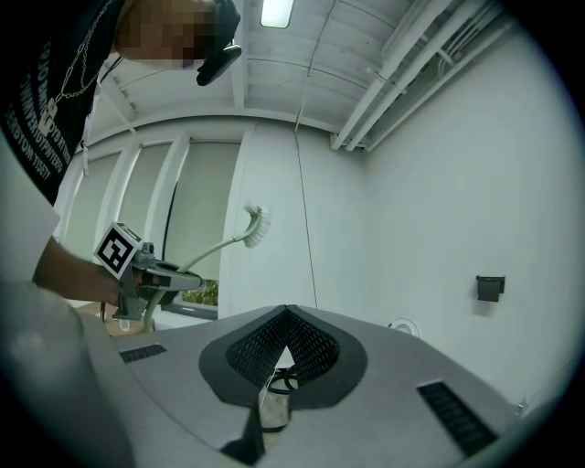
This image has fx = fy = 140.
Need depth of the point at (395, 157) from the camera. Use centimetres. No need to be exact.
111 cm.
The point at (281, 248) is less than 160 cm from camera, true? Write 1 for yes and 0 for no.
1
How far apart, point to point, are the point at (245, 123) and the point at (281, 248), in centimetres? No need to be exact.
149 cm.
